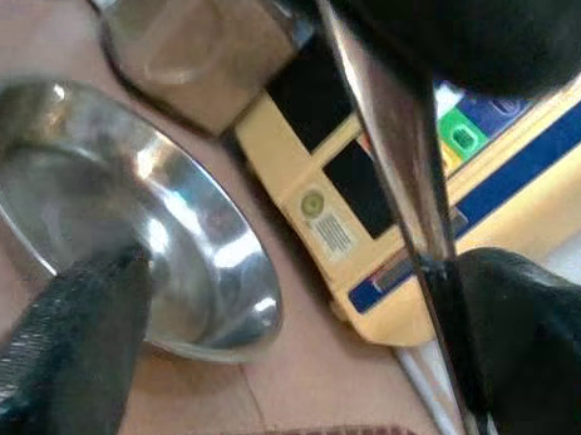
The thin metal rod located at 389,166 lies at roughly 7cm from the camera.
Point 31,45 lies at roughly 31cm from the camera.
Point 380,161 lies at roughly 7cm from the camera.
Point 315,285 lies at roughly 38cm from the camera.
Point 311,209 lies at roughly 36cm from the camera.
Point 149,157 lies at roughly 27cm from the camera.
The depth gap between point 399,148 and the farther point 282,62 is 33cm.
